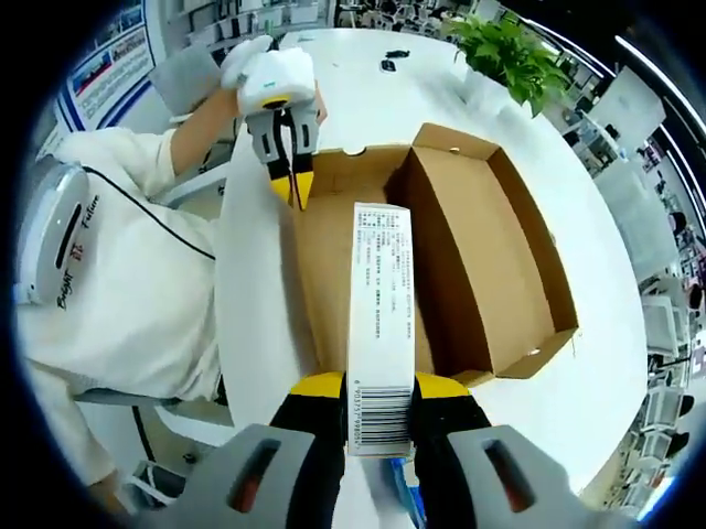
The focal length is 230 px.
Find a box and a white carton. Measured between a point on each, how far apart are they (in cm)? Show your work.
Box: pixel (496, 313), depth ≈ 21.2 cm
White carton: pixel (381, 325), depth ≈ 9.3 cm
Difference across the image ≈ 12.7 cm
Depth difference = 21.2 − 9.3 = 11.9 cm
Total distance = √(difference across the image² + depth difference²) = √(12.7² + 11.9²) = 17.4 cm
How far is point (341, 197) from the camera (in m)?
0.335
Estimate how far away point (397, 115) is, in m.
0.441
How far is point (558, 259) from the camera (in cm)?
24.0
